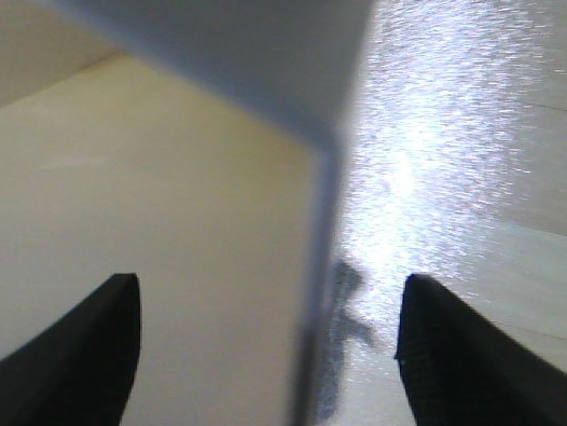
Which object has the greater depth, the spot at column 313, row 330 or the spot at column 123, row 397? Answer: the spot at column 313, row 330
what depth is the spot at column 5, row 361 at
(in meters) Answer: approximately 0.080 meters
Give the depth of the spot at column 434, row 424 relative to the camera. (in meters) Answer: approximately 0.104 meters
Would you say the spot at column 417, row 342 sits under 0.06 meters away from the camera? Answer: no
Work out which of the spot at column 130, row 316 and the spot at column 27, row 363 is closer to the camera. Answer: the spot at column 27, row 363
